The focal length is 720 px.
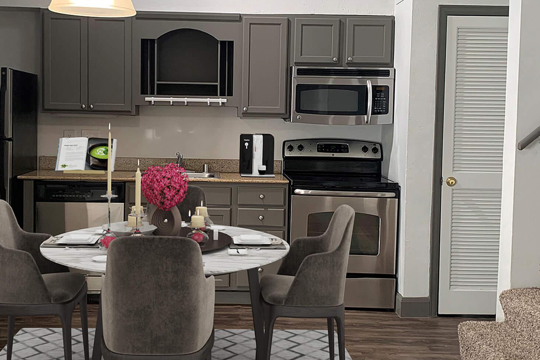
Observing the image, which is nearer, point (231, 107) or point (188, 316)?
point (188, 316)

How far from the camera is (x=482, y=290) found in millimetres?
5121

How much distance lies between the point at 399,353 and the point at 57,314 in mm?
2018

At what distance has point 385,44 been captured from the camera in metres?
5.43

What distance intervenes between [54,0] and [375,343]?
107 inches

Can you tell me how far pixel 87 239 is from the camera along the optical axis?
341 centimetres

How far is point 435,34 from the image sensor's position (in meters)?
5.00

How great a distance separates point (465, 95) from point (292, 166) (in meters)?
1.49

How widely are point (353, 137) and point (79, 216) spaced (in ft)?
7.39

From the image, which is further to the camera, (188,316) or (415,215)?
(415,215)

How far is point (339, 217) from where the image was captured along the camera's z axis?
3.71 meters

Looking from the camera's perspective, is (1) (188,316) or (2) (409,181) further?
(2) (409,181)

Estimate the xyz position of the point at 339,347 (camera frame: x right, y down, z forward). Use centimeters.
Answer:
(35, 85, 365)

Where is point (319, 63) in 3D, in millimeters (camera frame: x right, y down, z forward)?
(370, -881, 5437)

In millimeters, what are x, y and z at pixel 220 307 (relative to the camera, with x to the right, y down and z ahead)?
(-361, 929, 5202)

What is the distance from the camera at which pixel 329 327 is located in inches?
149

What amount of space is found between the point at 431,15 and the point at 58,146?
3.01 metres

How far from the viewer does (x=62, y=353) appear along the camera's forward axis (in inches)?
159

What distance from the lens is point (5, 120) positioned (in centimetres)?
490

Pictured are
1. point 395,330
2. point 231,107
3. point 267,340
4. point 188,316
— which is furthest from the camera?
point 231,107

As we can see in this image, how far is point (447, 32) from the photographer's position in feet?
16.4

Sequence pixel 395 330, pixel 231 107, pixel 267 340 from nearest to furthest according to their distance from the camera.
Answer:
1. pixel 267 340
2. pixel 395 330
3. pixel 231 107

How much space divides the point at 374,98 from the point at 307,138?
711mm
